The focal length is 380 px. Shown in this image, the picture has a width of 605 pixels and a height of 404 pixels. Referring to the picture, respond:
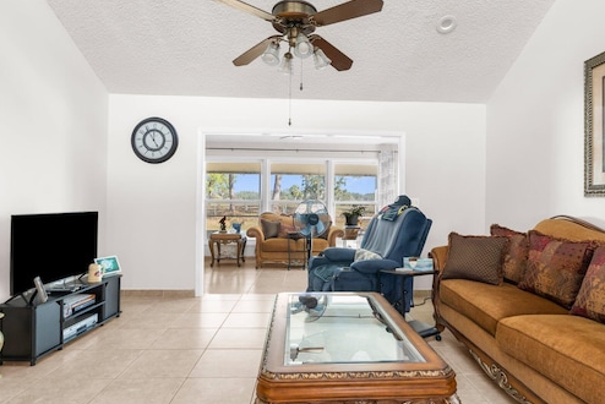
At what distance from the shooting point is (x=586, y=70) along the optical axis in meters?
2.64

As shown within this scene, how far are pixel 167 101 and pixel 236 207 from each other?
3657mm

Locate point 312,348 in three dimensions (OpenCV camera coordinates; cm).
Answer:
(5, 64, 167)

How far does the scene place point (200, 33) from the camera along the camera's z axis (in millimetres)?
3392

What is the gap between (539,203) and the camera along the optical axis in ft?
10.6

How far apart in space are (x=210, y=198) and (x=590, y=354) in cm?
698

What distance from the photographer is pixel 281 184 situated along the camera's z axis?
7738 millimetres

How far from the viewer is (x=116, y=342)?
9.69 ft

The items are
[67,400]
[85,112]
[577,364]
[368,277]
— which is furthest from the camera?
[85,112]

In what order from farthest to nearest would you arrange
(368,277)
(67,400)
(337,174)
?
(337,174), (368,277), (67,400)

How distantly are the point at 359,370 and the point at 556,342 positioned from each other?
91 cm

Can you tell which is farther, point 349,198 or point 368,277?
point 349,198

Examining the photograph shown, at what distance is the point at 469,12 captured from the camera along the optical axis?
3.08 meters

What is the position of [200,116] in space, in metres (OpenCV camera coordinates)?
(-1.12, -0.94, 4.29)

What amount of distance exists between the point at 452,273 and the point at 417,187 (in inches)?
63.4

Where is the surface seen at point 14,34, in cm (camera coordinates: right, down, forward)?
(-207, -120, 285)

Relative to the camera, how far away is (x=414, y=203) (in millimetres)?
4346

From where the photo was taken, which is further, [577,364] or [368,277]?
[368,277]

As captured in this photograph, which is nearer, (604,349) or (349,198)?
(604,349)

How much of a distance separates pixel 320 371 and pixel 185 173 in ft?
11.1

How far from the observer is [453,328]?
272cm

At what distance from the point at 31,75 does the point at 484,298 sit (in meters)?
3.65

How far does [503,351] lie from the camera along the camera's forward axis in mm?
1945
